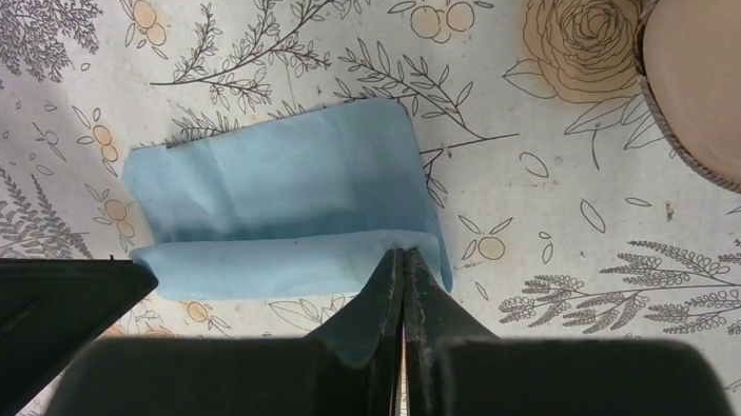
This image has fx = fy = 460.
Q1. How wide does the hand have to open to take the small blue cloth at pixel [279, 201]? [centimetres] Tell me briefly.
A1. Looks like 7.0 cm.

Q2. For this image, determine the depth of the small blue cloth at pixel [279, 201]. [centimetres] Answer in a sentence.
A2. I'd estimate 17.8 cm.

